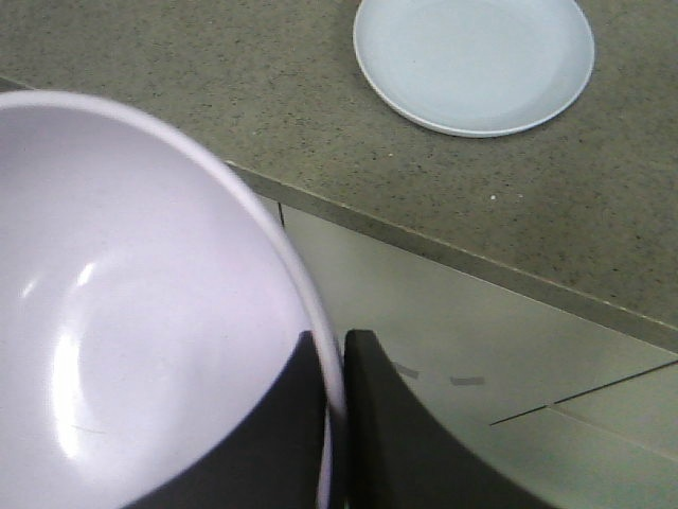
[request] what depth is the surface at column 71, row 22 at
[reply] 54.7 cm
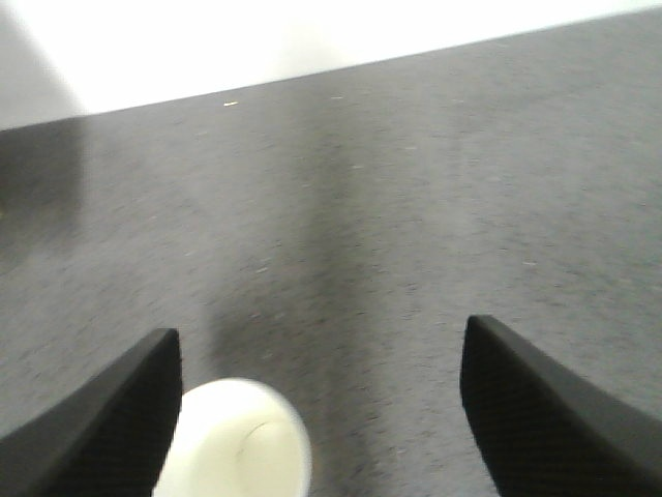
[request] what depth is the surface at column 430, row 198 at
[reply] 45.7 cm
